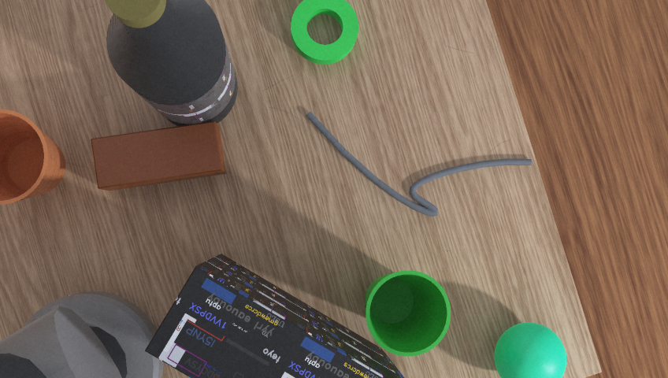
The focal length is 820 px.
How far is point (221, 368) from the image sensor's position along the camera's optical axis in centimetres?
51.3

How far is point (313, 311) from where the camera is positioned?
696mm

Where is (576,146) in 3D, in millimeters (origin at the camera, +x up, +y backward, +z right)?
(80, -1570, 462)

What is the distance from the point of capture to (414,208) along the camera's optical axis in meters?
0.733

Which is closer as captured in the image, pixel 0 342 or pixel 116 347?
pixel 0 342

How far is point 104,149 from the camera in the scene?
0.677 meters

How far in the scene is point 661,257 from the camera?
1.571 metres

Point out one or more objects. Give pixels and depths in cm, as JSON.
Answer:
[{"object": "ball", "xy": [530, 353], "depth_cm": 68.0}, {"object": "cup", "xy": [407, 313], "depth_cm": 73.0}, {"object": "block", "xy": [158, 156], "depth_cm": 68.0}]

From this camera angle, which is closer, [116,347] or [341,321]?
[116,347]

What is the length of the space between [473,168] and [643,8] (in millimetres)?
1028

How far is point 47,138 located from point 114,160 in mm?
55

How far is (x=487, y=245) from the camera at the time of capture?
741mm

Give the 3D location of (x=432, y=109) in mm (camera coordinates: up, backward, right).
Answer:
(72, -743, 89)

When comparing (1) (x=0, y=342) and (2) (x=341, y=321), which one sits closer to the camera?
(1) (x=0, y=342)

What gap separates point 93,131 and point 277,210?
17.6 centimetres

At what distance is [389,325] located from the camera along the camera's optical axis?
0.719m

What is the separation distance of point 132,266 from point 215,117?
151mm

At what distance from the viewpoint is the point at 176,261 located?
0.724 meters
